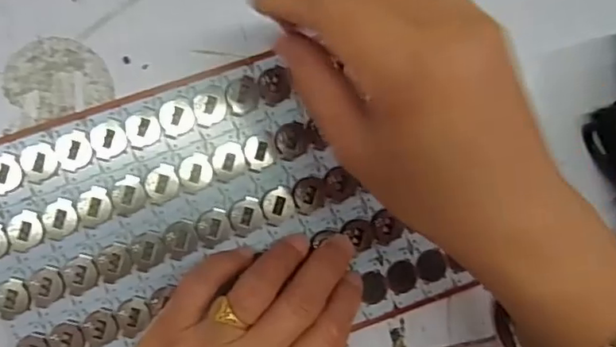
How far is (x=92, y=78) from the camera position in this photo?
27.0cm

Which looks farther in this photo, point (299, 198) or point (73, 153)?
point (299, 198)

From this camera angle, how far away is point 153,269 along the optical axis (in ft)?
0.901

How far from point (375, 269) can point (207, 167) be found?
0.108 metres

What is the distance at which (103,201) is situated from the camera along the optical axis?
10.42 inches

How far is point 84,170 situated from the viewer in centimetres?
26.5

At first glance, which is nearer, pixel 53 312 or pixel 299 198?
pixel 53 312

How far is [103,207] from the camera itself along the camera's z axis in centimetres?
26.5

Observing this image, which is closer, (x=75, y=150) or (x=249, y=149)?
(x=75, y=150)

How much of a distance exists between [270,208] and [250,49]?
8.3 cm

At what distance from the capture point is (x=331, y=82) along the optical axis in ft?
0.743

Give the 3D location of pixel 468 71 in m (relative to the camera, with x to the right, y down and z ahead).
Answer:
(0.051, -0.033, 0.201)

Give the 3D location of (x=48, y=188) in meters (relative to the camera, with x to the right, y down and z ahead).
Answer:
(-0.129, 0.007, 0.259)

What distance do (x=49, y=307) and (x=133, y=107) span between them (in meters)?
0.112

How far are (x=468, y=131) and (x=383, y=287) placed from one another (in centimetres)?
13.3

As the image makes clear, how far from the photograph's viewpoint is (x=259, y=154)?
0.292 metres

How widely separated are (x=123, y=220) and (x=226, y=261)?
0.189 feet

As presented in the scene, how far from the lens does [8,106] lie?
0.257m

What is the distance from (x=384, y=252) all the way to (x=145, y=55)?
16.5 cm

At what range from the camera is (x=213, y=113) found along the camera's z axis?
0.284 metres

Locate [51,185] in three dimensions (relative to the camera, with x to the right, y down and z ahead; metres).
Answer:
(-0.129, 0.005, 0.260)
